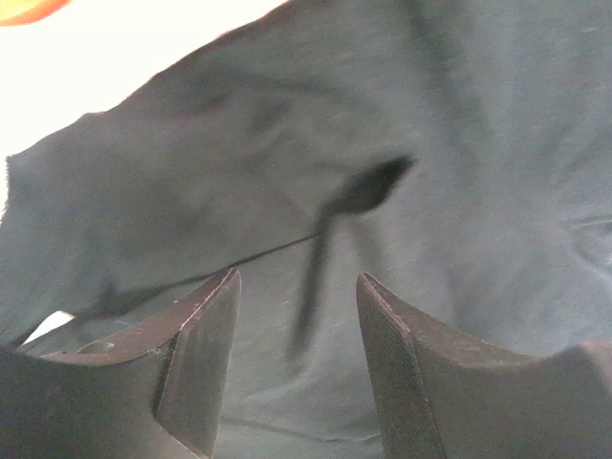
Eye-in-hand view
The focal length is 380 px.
**Out of the surface at [46, 257] and the surface at [511, 251], which one is the farther away?**
surface at [511, 251]

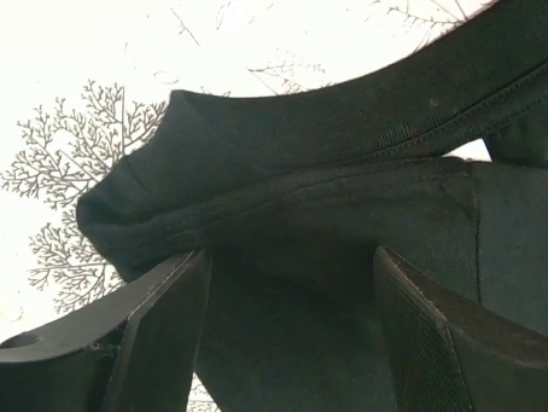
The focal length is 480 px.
**Out of the surface at [181, 267] and the surface at [17, 79], which one is the farther away?**
surface at [17, 79]

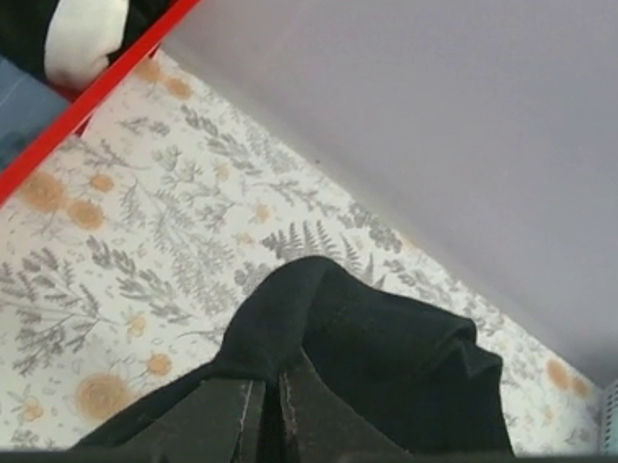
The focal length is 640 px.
**Out of the surface at [299, 20] and the surface at [595, 401], which one is the farther away?**
surface at [595, 401]

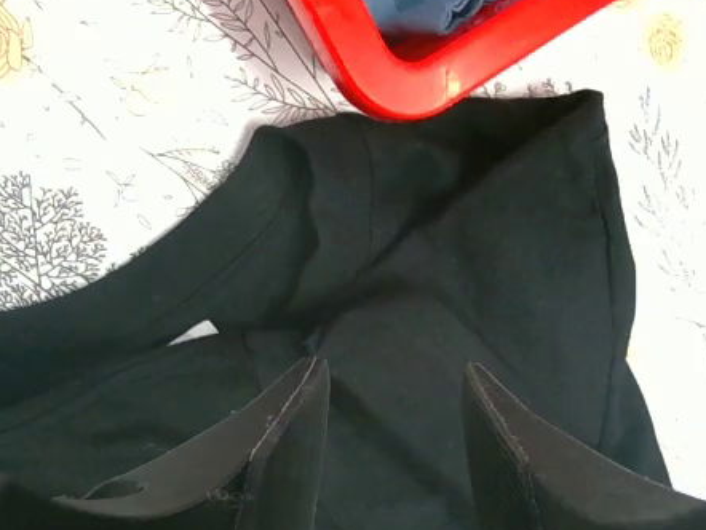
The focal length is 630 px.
**Out of the surface at [660, 104] and the surface at [197, 468], which one is the farther away?**
surface at [660, 104]

